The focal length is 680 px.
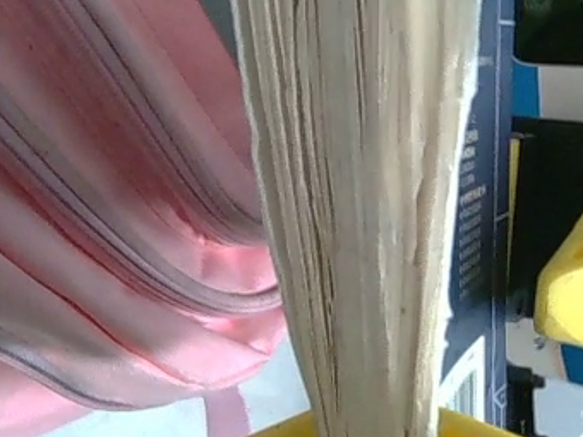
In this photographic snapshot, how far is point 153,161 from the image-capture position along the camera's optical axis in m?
0.227

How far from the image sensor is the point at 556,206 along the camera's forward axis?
0.686 feet

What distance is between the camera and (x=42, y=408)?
0.264 meters

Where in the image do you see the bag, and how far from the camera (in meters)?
(9, 124), 0.198 meters

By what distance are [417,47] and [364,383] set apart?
0.103 ft

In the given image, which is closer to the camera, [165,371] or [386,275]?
[386,275]

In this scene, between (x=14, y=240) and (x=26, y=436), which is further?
(x=26, y=436)

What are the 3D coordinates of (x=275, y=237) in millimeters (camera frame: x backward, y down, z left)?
(-66, 2, 1)

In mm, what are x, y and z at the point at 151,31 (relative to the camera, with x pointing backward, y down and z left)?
(-222, -60, 45)

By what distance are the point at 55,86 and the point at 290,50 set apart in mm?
169

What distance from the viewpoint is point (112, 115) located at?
218mm

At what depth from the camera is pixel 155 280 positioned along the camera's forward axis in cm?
22.8

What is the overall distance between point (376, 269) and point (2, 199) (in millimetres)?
163

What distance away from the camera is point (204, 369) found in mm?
234

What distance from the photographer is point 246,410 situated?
1.420ft

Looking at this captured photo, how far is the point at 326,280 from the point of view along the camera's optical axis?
0.207 ft

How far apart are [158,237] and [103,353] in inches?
1.60

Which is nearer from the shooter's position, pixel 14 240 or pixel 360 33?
pixel 360 33
